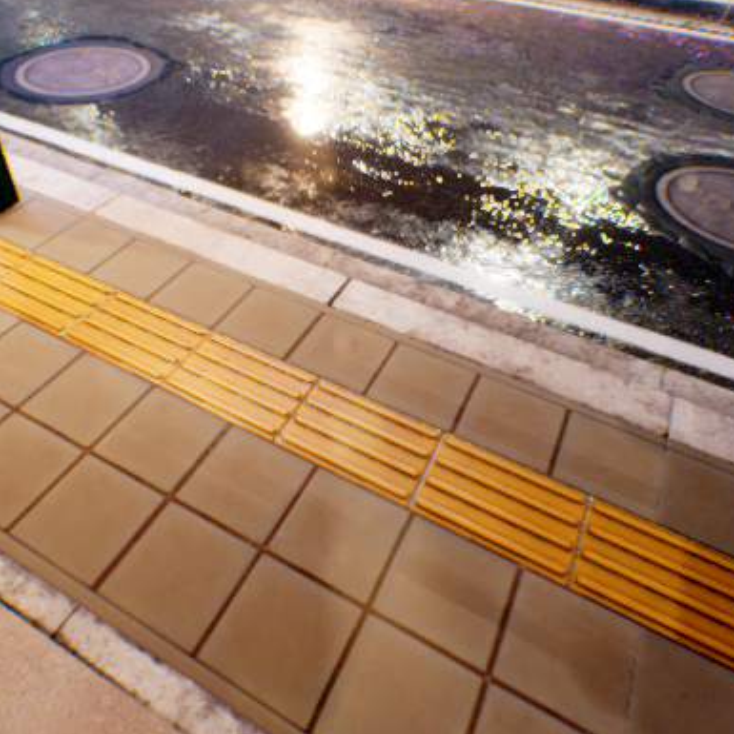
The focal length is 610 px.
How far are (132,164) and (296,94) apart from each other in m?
1.56

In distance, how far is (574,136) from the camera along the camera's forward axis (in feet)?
14.4

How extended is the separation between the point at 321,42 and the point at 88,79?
2.15 meters

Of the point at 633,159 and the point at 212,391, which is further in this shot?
the point at 633,159

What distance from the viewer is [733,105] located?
495 cm

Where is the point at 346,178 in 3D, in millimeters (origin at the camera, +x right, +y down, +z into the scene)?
(-141, -1216, 3762)

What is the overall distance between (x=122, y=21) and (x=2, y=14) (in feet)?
3.96

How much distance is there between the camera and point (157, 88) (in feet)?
14.8

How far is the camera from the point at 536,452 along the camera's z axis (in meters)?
2.20

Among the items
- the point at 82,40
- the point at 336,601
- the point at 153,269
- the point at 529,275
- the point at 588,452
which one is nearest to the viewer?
the point at 336,601

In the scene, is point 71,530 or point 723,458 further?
point 723,458

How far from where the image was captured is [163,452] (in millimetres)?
2069

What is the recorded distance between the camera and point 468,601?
72.4 inches

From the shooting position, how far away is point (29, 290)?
2526mm

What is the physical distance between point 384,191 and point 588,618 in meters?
2.62

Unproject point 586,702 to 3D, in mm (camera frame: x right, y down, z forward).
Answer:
(546, 831, 1698)

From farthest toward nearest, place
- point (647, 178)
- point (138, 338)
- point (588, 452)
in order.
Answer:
point (647, 178) > point (138, 338) > point (588, 452)

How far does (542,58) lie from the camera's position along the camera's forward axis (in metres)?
5.47

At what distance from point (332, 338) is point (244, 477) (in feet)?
2.33

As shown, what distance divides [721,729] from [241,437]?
1.53 meters

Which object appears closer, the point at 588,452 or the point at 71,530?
the point at 71,530

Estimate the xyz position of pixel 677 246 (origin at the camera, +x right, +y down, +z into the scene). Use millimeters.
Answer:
(1747, -701, 3496)

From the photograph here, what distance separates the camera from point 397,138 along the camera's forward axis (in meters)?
4.18
